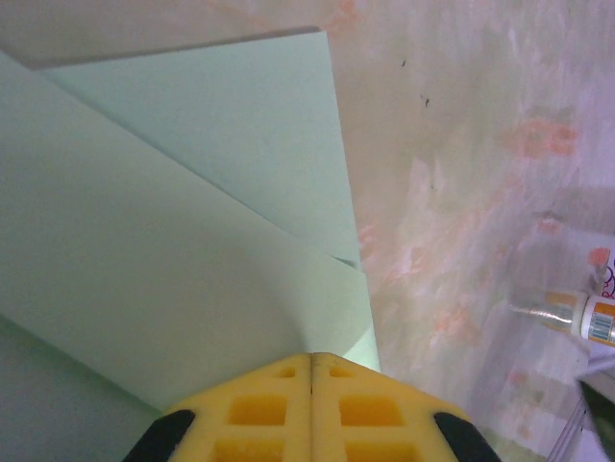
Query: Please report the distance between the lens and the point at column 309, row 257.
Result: 0.091 metres.
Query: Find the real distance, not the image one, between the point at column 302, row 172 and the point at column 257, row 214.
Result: 0.015 metres.
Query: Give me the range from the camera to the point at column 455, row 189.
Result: 0.141 metres.
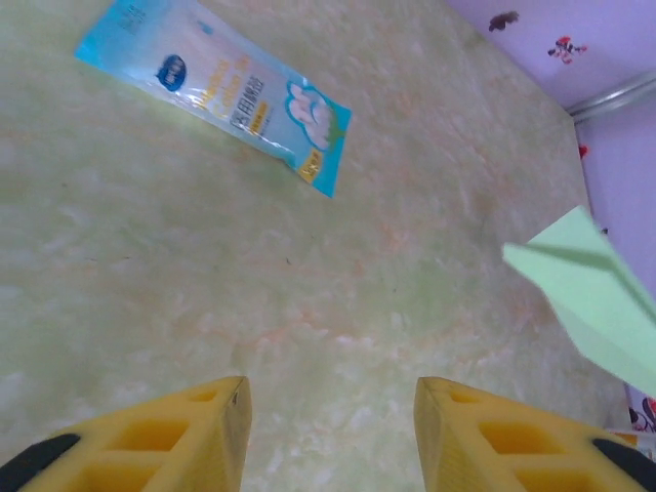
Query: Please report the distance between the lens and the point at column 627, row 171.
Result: 0.719 metres.
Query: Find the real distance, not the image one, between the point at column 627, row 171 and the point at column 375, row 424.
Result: 0.711 metres.
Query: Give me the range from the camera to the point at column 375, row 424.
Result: 0.295 metres.
